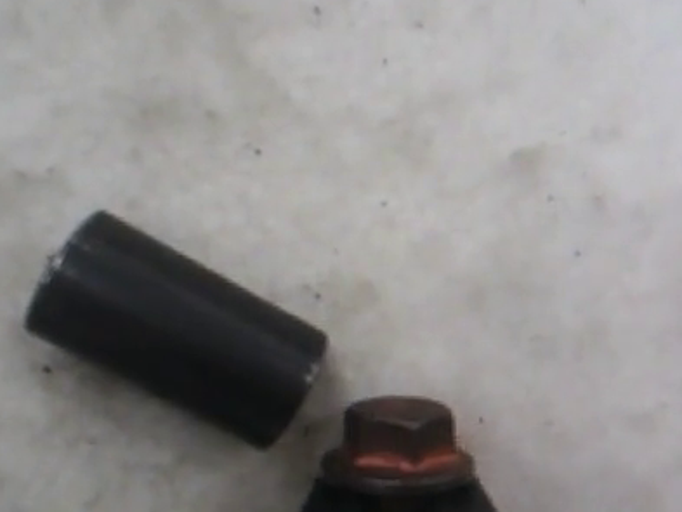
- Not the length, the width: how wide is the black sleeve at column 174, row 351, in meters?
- Approximately 0.016 meters.
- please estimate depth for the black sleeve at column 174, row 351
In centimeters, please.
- Approximately 10.1 centimeters.
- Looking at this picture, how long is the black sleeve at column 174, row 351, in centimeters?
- Approximately 3.3 centimeters.
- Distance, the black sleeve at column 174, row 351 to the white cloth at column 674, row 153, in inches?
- Approximately 3.2 inches.
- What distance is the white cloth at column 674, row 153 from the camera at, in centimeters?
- Approximately 13.1 centimeters.
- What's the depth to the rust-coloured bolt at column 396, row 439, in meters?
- Approximately 0.105 meters.
